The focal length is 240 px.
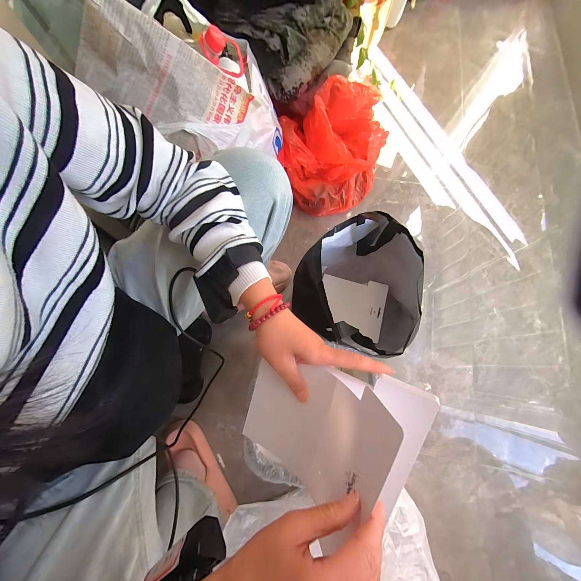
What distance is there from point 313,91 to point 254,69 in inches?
8.58

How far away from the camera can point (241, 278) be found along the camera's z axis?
0.863 feet

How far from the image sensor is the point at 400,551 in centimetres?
38.9

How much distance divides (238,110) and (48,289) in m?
0.440

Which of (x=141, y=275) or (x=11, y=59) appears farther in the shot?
(x=141, y=275)

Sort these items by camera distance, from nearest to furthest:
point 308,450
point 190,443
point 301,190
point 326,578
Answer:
point 326,578, point 308,450, point 190,443, point 301,190

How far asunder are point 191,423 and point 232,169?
59.7 centimetres

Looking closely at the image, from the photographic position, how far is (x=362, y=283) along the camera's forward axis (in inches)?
27.46

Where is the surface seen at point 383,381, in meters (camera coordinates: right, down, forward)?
(0.089, 0.087, 0.235)

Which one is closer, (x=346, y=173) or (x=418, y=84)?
(x=346, y=173)

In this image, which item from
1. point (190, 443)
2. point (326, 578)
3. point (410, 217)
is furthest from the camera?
point (410, 217)

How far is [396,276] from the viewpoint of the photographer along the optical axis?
0.641 meters

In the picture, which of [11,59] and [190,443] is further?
[190,443]

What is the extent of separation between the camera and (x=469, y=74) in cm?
102.7

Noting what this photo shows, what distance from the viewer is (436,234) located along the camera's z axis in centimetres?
78.1

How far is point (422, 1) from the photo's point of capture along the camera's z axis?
3.994 feet

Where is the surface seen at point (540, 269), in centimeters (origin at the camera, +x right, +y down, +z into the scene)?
(75.4, -6.4, 74.0)

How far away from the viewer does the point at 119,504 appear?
295mm

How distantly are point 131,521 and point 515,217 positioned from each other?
1194 millimetres

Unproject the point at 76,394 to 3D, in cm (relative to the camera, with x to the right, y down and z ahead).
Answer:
(-18.9, 9.2, 21.6)

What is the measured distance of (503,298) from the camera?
71.7 cm

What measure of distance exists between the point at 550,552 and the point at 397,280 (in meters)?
0.677

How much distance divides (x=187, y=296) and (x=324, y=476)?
0.309m
